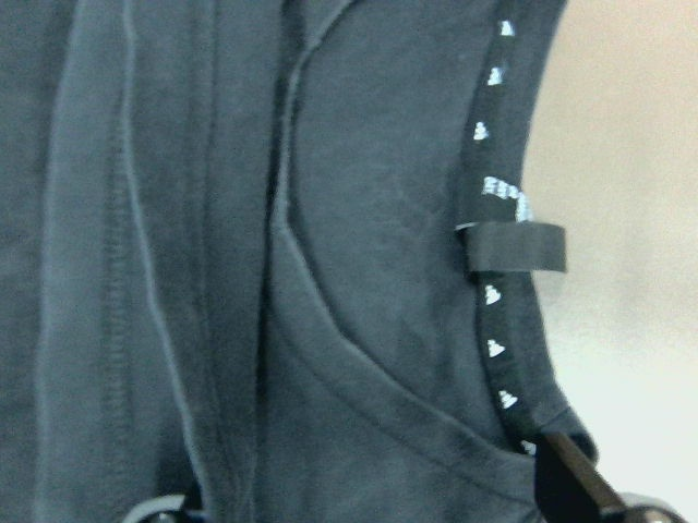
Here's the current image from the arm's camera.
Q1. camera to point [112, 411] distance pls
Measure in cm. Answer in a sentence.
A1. The camera sees point [112, 411] at a depth of 14.9 cm.

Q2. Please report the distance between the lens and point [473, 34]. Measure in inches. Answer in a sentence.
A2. Point [473, 34] has a depth from the camera of 7.7 in.

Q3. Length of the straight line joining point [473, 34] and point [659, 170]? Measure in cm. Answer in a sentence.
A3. Between point [473, 34] and point [659, 170], the distance is 10.2 cm.

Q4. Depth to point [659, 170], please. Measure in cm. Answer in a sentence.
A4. Measured from the camera, point [659, 170] is 21.9 cm away.

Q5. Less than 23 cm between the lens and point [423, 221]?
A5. Yep.

